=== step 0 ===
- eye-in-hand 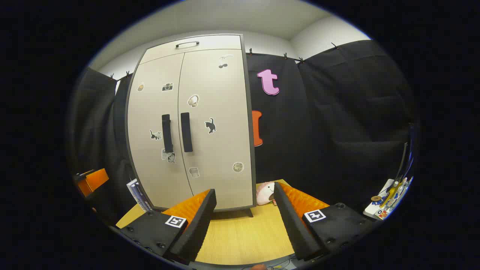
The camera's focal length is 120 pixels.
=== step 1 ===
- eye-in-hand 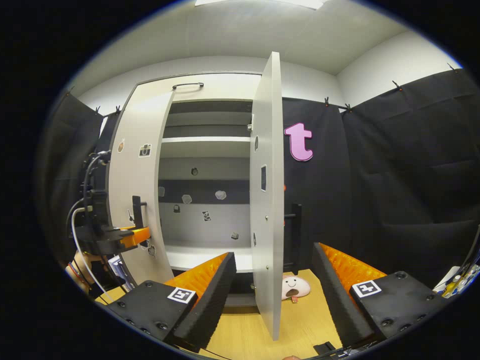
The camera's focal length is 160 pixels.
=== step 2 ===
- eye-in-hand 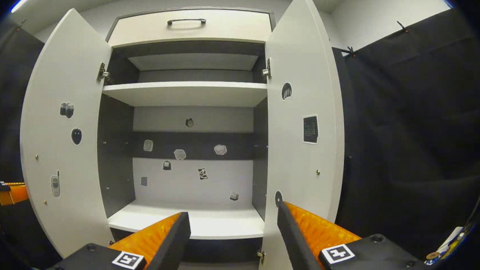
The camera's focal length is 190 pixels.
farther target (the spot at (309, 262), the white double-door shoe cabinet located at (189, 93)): The white double-door shoe cabinet located at (189, 93)
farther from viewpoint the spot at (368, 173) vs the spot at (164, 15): The spot at (368, 173)
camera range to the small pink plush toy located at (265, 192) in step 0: 69 cm
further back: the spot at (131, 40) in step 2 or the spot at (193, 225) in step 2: The spot at (193, 225) in step 2
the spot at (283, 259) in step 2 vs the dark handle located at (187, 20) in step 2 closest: The spot at (283, 259) in step 2
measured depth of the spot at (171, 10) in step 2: 39 cm
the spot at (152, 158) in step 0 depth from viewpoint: 39 cm
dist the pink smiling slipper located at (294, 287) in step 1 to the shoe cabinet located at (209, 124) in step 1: 90 cm
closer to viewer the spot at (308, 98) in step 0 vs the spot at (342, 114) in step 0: The spot at (342, 114) in step 0
